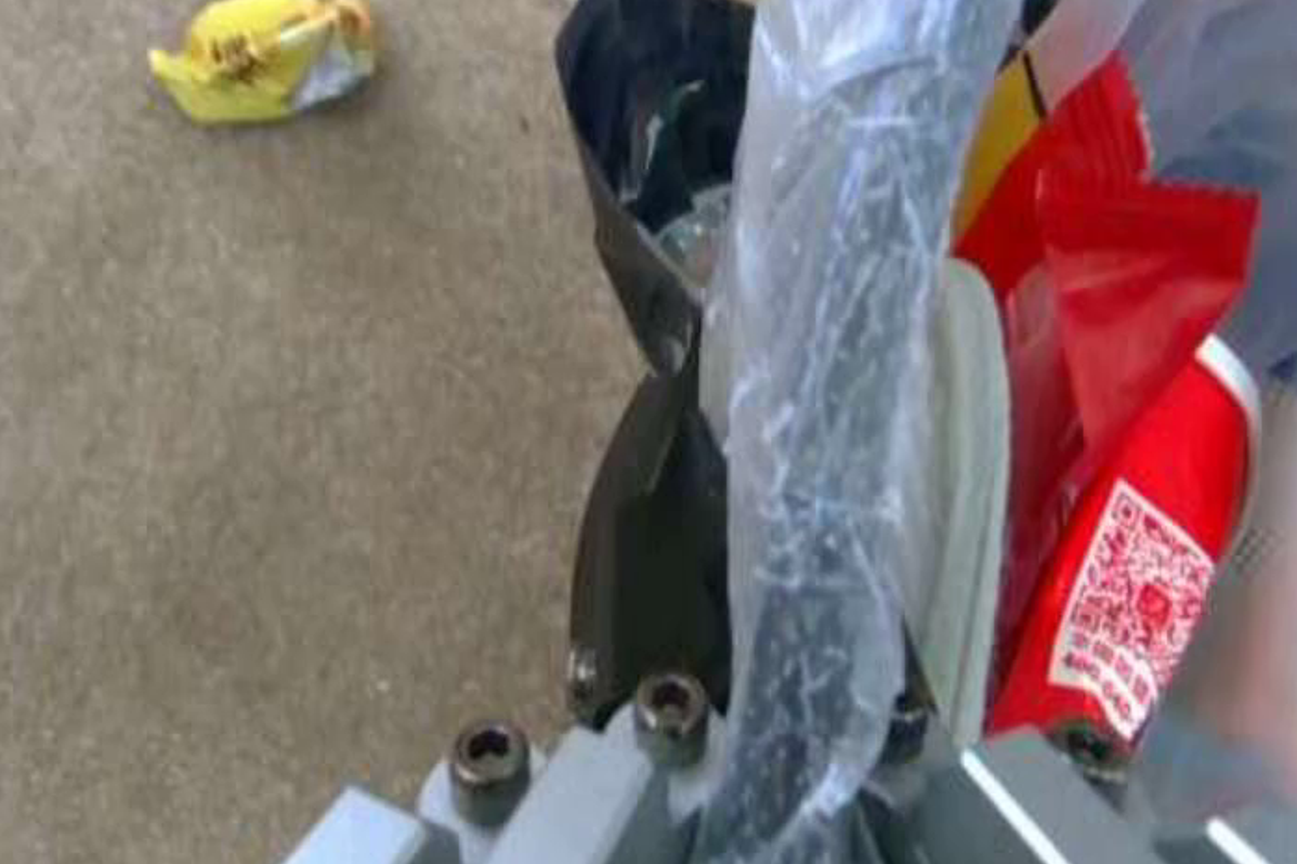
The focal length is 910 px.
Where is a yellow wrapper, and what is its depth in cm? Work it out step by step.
Location: (268, 51)
Endpoints: (154, 76), (374, 32)
Span in the image = √((374 − 154)² + (76 − 32)²) = 224 px
Physical span ≈ 9.9 cm
Distance = focal length × physical span / span in the image = 910 × 9.9 / 224 = 40.2 cm
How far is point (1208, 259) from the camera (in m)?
0.146
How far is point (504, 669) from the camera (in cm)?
37.4
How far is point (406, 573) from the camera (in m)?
0.379
